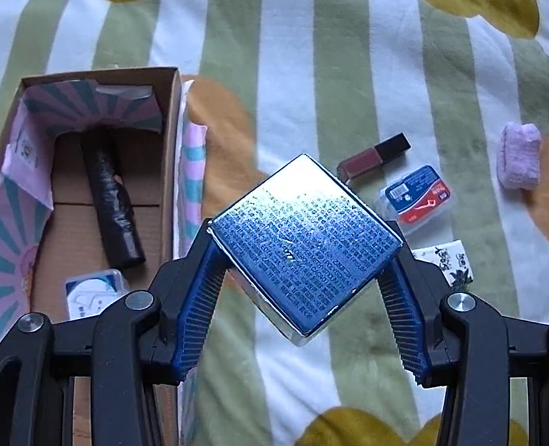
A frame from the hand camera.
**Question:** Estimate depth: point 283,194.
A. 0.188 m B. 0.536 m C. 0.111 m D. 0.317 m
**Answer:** C.

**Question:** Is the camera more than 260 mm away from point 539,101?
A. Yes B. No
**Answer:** A.

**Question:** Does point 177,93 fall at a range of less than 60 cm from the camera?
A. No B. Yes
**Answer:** B.

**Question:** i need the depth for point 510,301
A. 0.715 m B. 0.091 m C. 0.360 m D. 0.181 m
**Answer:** C.

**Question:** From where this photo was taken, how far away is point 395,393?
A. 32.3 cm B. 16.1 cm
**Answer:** A.

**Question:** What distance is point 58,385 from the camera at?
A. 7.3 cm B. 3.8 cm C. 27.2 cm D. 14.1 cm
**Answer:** A.

